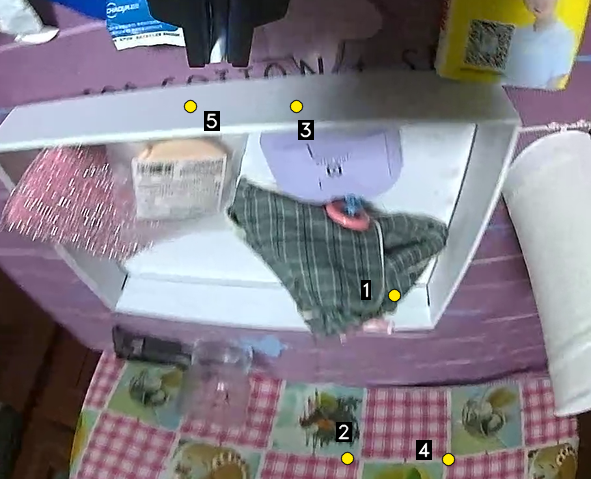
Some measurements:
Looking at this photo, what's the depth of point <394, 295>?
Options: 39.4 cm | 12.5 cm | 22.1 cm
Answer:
22.1 cm
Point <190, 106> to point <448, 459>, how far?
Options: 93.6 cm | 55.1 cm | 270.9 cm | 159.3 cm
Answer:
55.1 cm
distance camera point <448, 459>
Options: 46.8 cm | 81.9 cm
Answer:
46.8 cm
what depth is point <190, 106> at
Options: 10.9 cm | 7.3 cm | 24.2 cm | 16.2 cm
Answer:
16.2 cm
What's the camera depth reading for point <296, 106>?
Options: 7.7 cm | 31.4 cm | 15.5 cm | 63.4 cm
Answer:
15.5 cm
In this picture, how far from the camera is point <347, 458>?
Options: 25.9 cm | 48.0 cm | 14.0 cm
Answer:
48.0 cm
